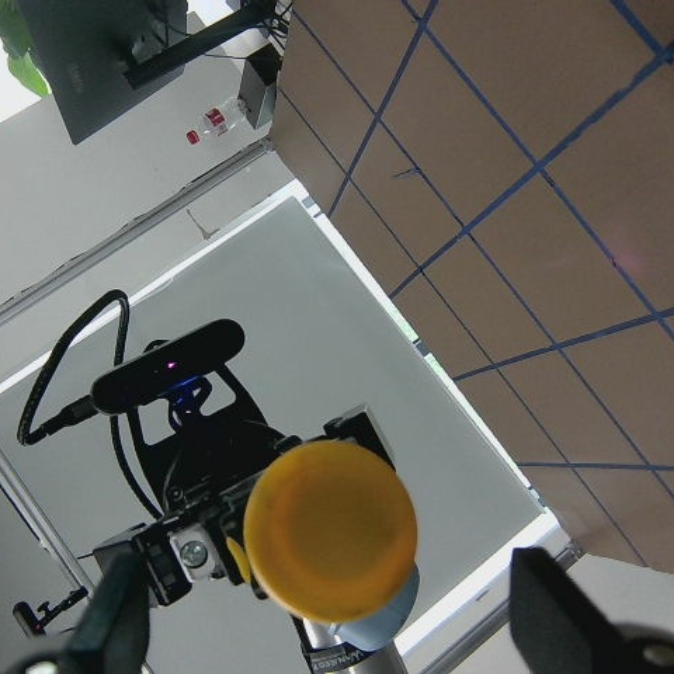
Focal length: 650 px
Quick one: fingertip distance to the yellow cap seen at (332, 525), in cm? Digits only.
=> 1.6
